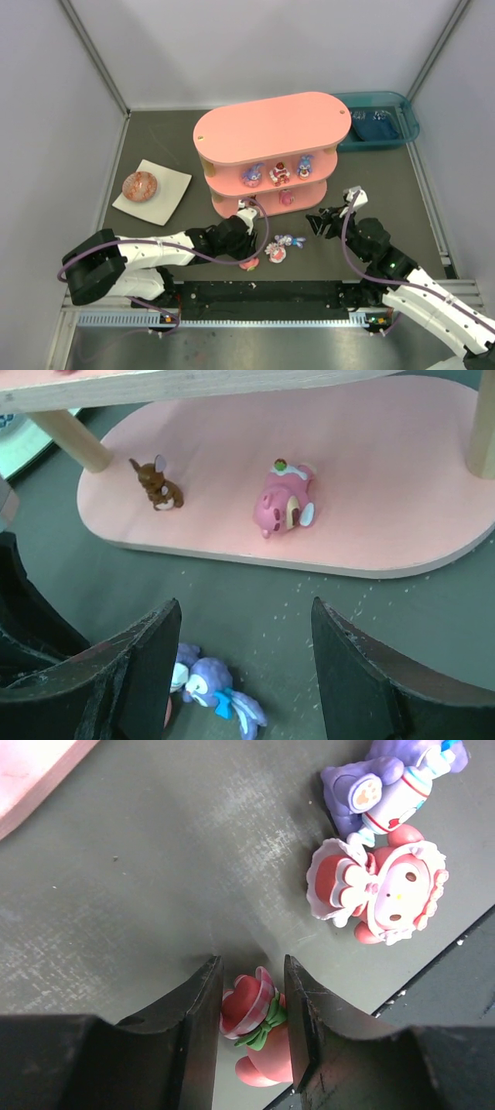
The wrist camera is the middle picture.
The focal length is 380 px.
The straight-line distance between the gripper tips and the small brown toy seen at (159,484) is 200 mm.
